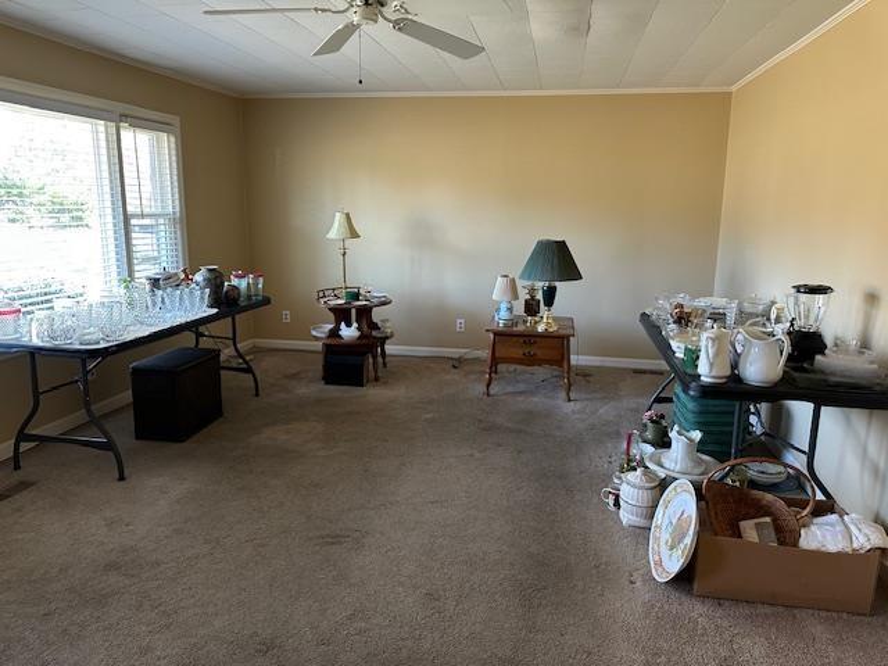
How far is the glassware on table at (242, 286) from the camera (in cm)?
448.0
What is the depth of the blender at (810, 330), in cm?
284.6
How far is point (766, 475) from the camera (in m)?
3.049
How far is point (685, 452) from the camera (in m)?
2.912
